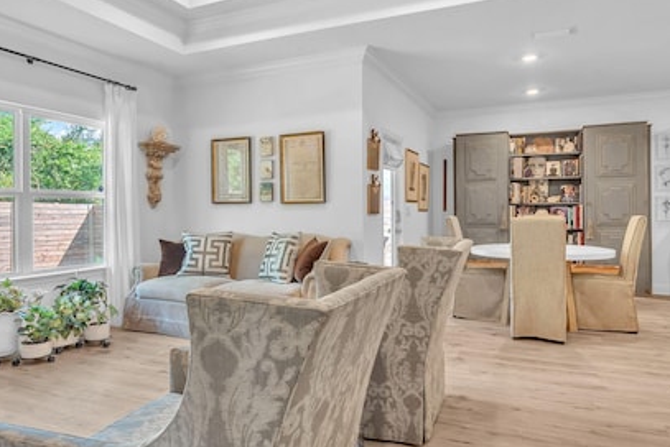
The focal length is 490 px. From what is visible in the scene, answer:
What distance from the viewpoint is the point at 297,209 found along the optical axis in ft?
16.3

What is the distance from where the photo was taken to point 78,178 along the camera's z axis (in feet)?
14.6

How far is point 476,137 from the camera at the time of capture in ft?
23.7

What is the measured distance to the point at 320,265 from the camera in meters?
1.95

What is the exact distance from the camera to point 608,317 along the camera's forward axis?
177 inches

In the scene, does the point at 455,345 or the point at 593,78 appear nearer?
the point at 455,345

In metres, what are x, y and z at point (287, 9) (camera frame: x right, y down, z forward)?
(-0.41, -1.85, 4.11)

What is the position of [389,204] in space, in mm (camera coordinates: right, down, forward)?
(665, -241, 6008)

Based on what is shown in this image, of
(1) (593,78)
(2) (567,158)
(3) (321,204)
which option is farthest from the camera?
(2) (567,158)

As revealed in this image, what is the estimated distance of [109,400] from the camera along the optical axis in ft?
9.42

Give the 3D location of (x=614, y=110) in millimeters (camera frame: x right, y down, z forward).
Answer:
(3759, -1525, 6580)

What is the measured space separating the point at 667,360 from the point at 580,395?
3.92 feet

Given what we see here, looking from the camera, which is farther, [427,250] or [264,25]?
[264,25]

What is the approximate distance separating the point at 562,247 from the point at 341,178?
2041 mm

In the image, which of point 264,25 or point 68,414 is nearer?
point 68,414

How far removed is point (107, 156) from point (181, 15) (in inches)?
59.2

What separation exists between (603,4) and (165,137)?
4179mm

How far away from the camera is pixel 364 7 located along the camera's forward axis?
3914 millimetres

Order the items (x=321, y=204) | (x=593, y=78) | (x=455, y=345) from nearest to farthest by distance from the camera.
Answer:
(x=455, y=345), (x=321, y=204), (x=593, y=78)

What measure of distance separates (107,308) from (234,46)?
103 inches

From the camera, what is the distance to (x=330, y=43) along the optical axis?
175 inches

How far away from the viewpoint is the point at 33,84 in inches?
158

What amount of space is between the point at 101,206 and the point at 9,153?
95 cm
